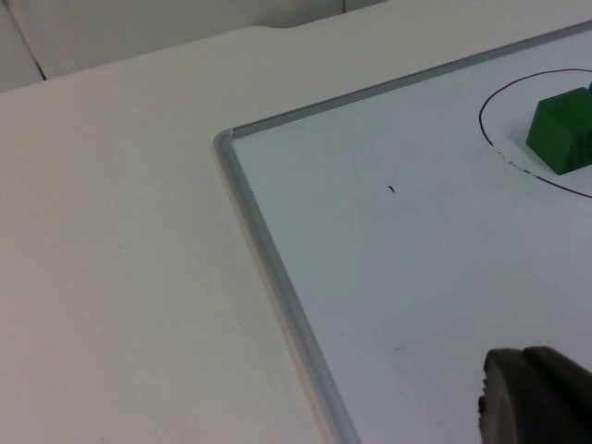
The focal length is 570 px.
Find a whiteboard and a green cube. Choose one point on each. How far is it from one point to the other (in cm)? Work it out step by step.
Whiteboard: pixel (424, 244), depth ≈ 47.9 cm
Green cube: pixel (560, 136), depth ≈ 49.3 cm
Offset in the image plane ≈ 15.1 cm
Depth offset = 49.3 − 47.9 = 1.4 cm
Distance = √(offset in the image plane² + depth offset²) = √(15.1² + 1.4²) = 15.2 cm
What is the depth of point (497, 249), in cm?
46.8
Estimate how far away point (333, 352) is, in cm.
42.0
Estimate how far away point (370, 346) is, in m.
0.421
